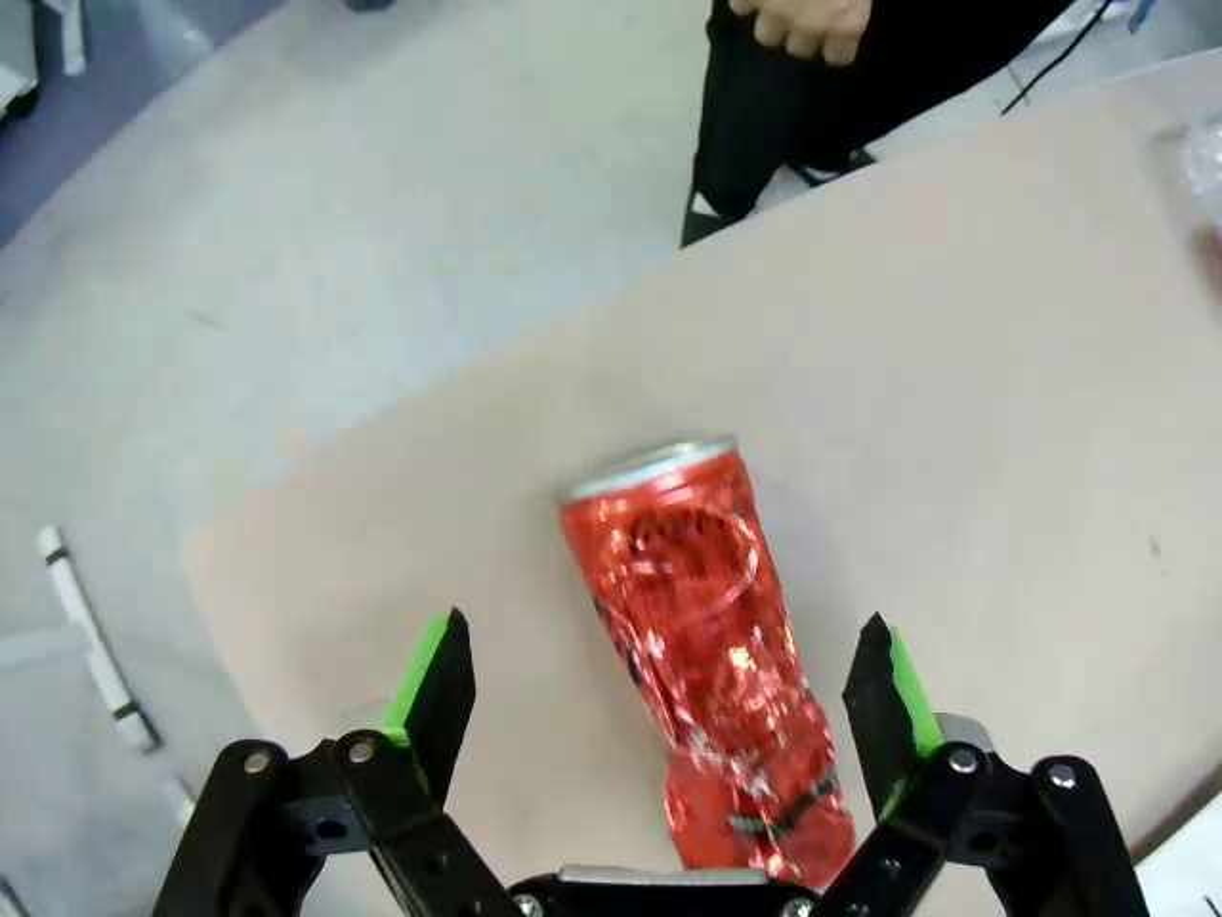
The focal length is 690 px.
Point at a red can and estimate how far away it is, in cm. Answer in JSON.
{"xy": [663, 533], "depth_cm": 16.0}
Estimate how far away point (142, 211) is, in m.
1.087
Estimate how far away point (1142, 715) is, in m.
0.206
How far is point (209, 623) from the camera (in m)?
0.212
